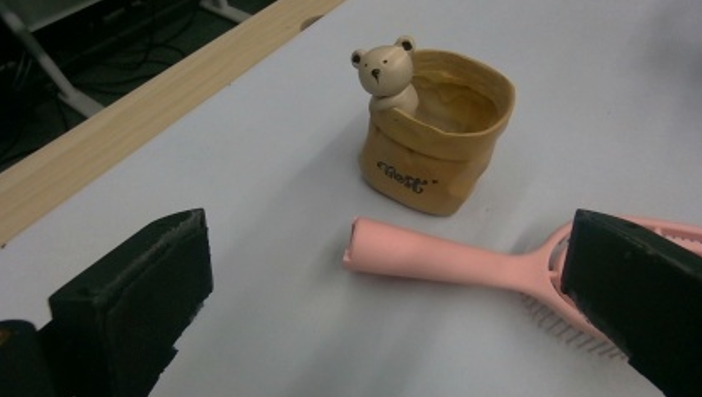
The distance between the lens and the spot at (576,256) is 0.08 meters.
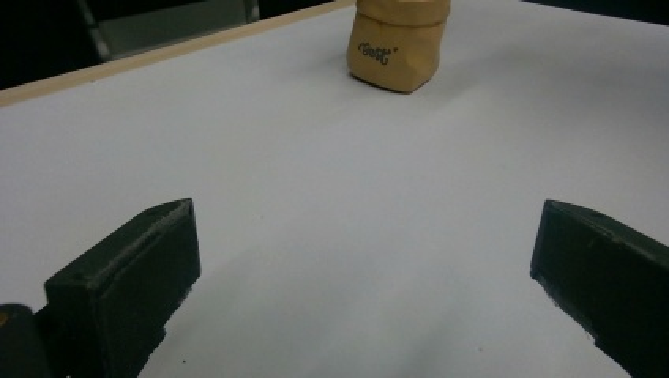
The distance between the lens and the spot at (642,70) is 0.36 meters.
